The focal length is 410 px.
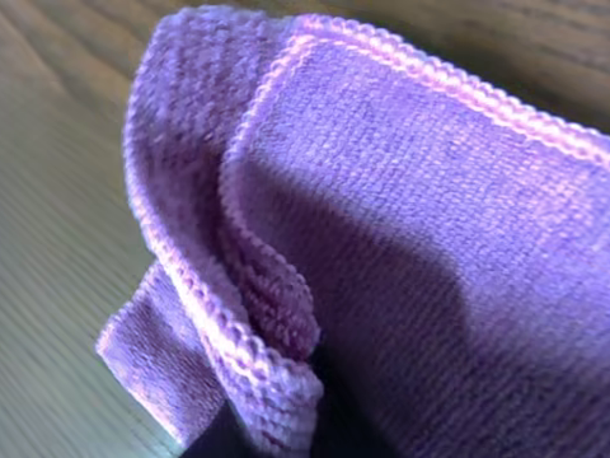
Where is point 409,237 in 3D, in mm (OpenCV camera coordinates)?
(27, 2, 109)

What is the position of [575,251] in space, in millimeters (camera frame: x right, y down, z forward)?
(62, 5, 98)

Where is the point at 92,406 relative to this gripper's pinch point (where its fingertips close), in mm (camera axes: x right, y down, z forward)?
(-71, 29, 48)

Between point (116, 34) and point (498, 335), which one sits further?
point (116, 34)

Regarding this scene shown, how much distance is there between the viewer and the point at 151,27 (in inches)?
6.34

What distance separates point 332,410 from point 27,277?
15.1cm

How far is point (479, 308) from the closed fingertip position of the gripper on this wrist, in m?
0.050

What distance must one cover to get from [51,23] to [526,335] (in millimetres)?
220

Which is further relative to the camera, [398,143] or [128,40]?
[128,40]

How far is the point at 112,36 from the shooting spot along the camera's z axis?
6.58 inches

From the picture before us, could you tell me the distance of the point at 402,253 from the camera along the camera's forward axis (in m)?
0.109

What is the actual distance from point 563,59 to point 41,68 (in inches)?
7.89

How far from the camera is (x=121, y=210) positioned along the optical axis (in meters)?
0.152

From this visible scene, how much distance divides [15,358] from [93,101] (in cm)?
10.7

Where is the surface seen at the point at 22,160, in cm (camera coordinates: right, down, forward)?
(-12.3, -3.0, 17.3)

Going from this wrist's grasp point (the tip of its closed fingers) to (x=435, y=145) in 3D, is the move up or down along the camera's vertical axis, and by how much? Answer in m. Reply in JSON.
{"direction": "up", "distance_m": 0.057}

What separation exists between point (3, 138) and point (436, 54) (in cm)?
18.4

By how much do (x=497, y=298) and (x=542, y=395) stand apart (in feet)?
0.075

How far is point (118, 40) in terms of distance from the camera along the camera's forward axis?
16.6cm

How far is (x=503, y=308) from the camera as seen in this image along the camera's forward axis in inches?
3.94

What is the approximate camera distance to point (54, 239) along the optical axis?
160 millimetres

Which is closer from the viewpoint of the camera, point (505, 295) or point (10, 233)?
point (505, 295)

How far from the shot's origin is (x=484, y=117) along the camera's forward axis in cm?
10.8

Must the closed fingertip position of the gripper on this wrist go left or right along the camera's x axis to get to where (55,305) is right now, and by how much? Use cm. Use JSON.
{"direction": "left", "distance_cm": 9.2}

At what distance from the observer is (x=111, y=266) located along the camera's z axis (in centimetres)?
14.9
